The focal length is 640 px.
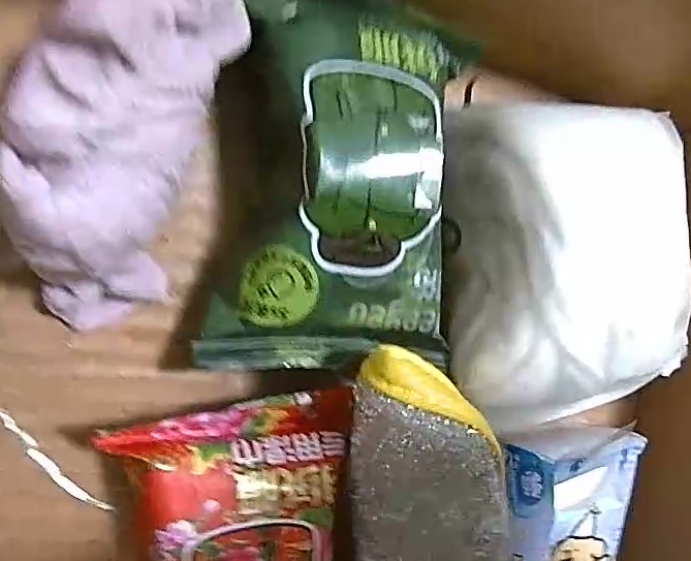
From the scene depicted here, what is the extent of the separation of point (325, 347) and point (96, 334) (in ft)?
0.223

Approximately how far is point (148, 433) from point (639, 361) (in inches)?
6.36

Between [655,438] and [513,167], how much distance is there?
16.0 centimetres

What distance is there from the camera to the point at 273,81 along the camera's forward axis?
167mm

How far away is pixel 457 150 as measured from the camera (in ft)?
0.647

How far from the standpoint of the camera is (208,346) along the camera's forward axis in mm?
174

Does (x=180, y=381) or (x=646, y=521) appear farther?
(x=646, y=521)

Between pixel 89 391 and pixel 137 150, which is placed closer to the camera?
pixel 137 150

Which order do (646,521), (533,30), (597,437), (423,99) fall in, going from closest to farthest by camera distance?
(423,99), (533,30), (597,437), (646,521)

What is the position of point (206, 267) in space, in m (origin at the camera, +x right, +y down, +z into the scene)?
(-0.042, -0.004, 0.192)

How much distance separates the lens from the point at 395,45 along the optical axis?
0.174 meters

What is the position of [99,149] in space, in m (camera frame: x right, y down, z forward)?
(-0.054, -0.032, 0.136)

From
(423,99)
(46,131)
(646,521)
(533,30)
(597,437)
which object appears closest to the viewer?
(46,131)

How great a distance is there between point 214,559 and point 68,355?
0.243ft

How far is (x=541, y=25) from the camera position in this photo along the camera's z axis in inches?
7.70

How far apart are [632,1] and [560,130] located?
0.051m

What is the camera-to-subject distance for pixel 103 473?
178 millimetres

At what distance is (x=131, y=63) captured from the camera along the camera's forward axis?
0.431 feet

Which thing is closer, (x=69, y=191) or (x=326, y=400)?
(x=69, y=191)

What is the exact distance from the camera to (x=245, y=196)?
0.194 metres

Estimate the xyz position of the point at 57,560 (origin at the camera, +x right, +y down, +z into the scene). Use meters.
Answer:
(-0.090, 0.087, 0.171)

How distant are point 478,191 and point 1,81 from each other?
0.483 ft

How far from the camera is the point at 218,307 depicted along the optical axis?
0.176 meters
